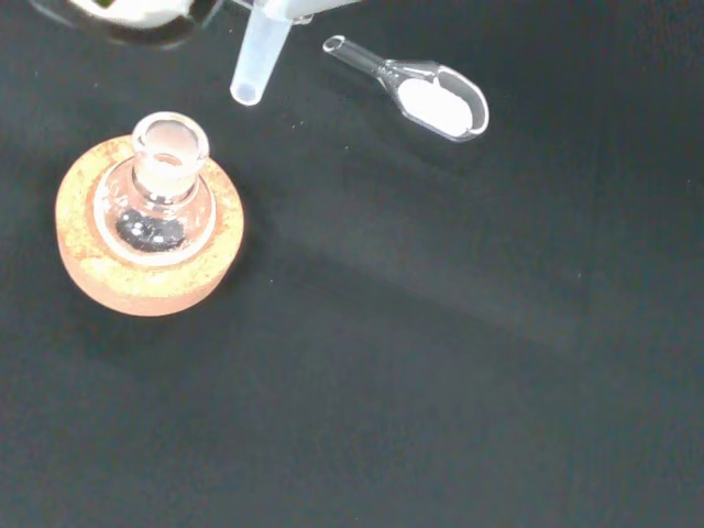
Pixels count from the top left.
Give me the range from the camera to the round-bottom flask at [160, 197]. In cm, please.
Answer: 26.7
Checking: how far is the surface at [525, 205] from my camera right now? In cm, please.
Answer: 41.7
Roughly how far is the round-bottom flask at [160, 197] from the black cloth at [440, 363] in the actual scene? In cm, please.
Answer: 17.4
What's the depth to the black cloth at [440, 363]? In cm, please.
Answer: 36.0
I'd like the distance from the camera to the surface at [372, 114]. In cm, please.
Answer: 39.6
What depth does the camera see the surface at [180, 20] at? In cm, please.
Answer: 36.9
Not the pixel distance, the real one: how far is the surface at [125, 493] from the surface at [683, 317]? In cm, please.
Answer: 34.8
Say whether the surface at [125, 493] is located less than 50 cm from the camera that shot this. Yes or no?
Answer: yes
